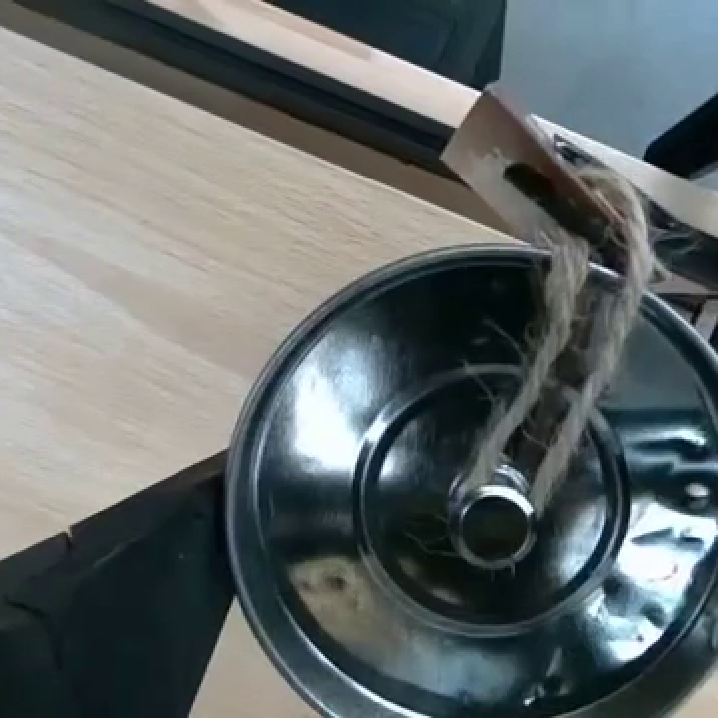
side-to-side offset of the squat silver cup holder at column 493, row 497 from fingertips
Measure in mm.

5 left

